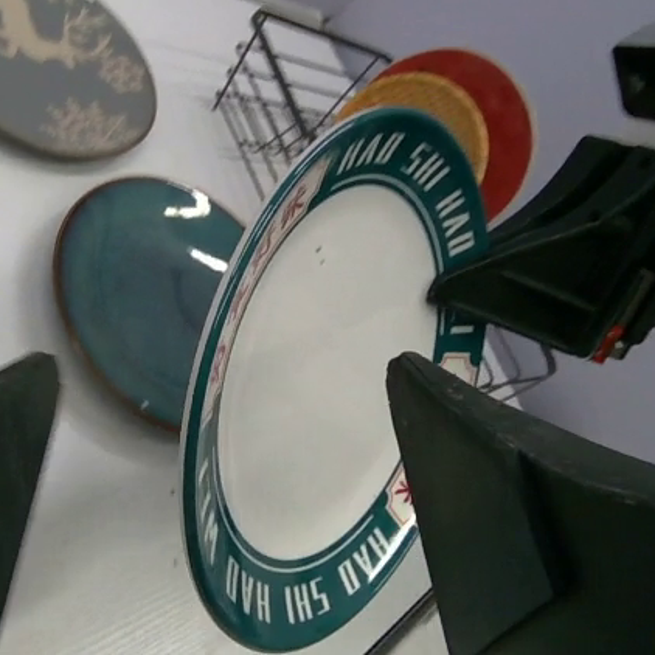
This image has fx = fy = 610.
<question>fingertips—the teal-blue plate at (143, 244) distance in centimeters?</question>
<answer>33.0 cm.</answer>
